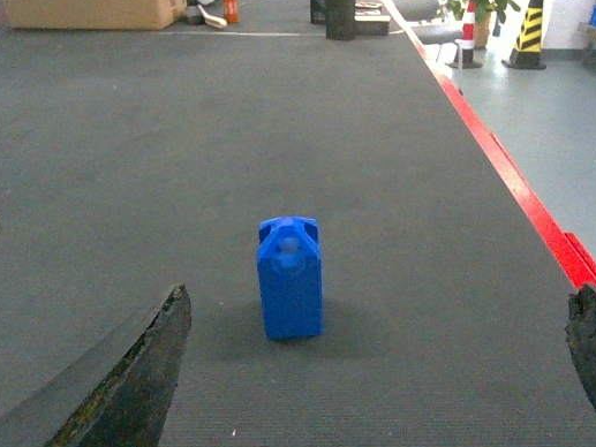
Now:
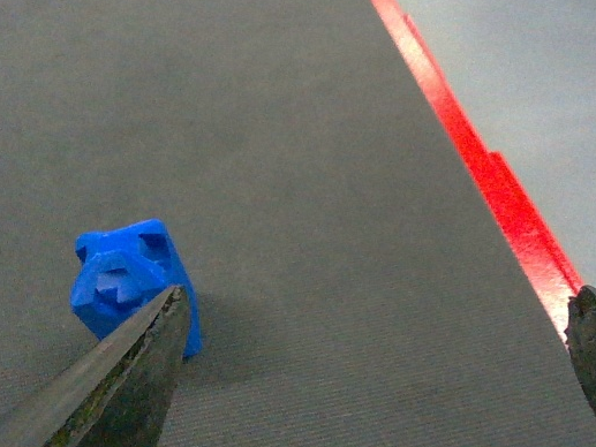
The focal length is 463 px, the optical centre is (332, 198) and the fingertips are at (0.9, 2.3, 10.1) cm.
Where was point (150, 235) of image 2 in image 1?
[310, 225]
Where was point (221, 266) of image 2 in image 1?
[340, 282]
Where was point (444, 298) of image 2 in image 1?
[522, 326]
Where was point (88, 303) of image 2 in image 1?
[268, 258]
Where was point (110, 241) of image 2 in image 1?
[286, 222]
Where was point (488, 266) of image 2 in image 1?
[559, 309]
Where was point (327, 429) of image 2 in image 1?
[422, 399]
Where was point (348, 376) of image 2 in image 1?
[440, 367]
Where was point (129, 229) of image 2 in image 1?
[298, 219]
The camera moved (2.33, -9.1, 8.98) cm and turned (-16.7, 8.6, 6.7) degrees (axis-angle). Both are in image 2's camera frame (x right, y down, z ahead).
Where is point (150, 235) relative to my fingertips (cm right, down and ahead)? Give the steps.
Match in image 1: (310, 225)
Lens distortion: small
Without the rotation = (310, 225) rotated by (16.7, -8.6, -6.7) degrees = (233, 94)
Parallax in y = 94 - 235 = -141 px
Pixels from centre = 94 - 198 = -104 px
Depth = (focal length × move down - pixels from centre × move ahead) / parallax = (463 × (-9.1) - (-104) × 8.98) / (-141) = (-4213.3 - (-933.92)) / (-141) = -3279.38 / (-141) = 23.3 cm
Right of the camera = (x - centre x) × depth / focal length = (150 - 332) × 23.3 / 463 = -9.2 cm
Down from the camera = (y - centre y) × depth / focal length = (235 - 198) × 23.3 / 463 = 1.9 cm
Offset = (right, down, depth) - fingertips = (-9.2, 1.9, 23.3) - (0.9, 2.3, 10.1) = (-10.1, -0.4, 13.2) cm
Between the fingers? no
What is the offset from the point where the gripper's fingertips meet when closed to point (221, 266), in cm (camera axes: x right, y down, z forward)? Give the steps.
Match in image 1: (340, 282)
Lens distortion: small
Without the rotation = (340, 282) rotated by (16.7, -8.6, -6.7) degrees = (272, 149)
Parallax in y = 149 - 266 = -117 px
Pixels from centre = 149 - 198 = -49 px
Depth = (focal length × move down - pixels from centre × move ahead) / parallax = (463 × (-9.1) - (-49) × 8.98) / (-117) = (-4213.3 - (-440.02)) / (-117) = -3773.28 / (-117) = 32.3 cm
Right of the camera = (x - centre x) × depth / focal length = (221 - 332) × 32.3 / 463 = -7.7 cm
Down from the camera = (y - centre y) × depth / focal length = (266 - 198) × 32.3 / 463 = 4.7 cm
Offset = (right, down, depth) - fingertips = (-7.7, 4.7, 32.3) - (0.9, 2.3, 10.1) = (-8.6, 2.4, 22.2) cm
Between the fingers? no
